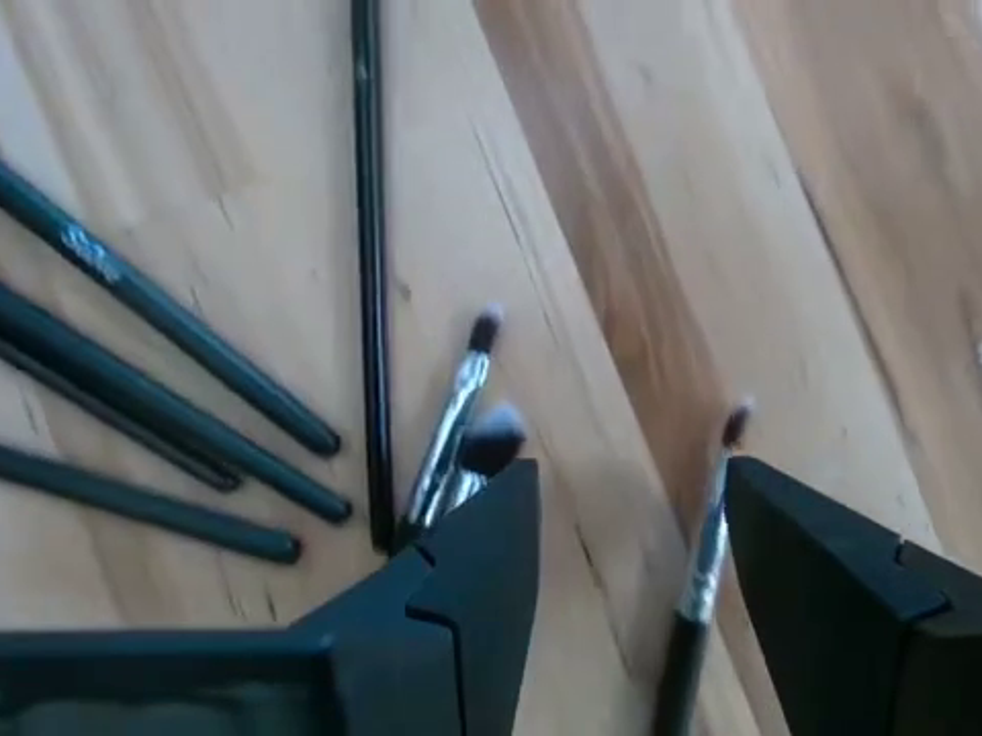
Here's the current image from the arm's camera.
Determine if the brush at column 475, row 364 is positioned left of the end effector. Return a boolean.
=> True
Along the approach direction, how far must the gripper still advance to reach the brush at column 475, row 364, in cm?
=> 1.4 cm or so.
